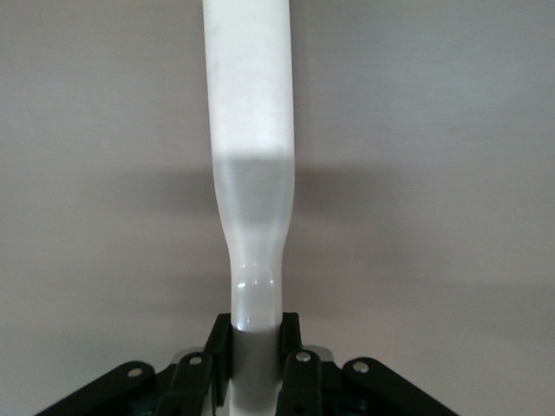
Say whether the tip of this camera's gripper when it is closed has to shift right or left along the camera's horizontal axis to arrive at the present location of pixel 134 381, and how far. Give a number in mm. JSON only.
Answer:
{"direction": "left", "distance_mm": 35}

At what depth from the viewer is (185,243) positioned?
0.815ft

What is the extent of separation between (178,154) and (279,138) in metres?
0.114

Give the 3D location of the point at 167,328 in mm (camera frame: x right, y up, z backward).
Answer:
(-90, -96, -268)

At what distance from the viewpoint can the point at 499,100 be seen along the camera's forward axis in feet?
0.623

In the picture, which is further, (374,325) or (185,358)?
(374,325)

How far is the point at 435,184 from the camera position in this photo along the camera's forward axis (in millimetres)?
206

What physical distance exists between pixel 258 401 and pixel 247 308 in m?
0.040

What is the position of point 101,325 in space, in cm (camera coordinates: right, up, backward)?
(-15.1, -9.8, -28.1)

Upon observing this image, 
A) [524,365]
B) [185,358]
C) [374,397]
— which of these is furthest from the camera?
[524,365]

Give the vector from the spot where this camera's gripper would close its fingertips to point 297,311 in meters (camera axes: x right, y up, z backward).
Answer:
(0.024, -0.014, -0.078)

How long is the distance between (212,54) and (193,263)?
0.155 m

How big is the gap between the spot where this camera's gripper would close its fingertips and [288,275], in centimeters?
7.6

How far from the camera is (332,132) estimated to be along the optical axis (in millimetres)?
210

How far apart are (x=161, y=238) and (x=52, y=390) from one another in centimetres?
19.7

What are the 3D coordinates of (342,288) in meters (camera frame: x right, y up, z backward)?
(0.043, -0.054, -0.231)

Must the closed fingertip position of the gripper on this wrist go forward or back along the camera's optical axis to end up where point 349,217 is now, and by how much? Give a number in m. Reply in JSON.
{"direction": "forward", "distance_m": 0.056}

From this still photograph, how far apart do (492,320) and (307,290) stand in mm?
122

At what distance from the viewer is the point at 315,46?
20.2 cm

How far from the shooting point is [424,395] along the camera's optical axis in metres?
0.095

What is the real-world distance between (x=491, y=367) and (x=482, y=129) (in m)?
0.157

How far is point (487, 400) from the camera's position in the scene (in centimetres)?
22.8

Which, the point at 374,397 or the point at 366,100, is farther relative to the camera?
the point at 366,100

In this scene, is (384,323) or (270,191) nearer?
(270,191)

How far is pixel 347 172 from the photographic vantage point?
214mm

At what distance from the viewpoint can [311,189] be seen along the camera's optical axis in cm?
22.1

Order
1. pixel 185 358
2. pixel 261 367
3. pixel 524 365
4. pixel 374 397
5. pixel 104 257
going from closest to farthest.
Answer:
pixel 374 397, pixel 185 358, pixel 261 367, pixel 524 365, pixel 104 257
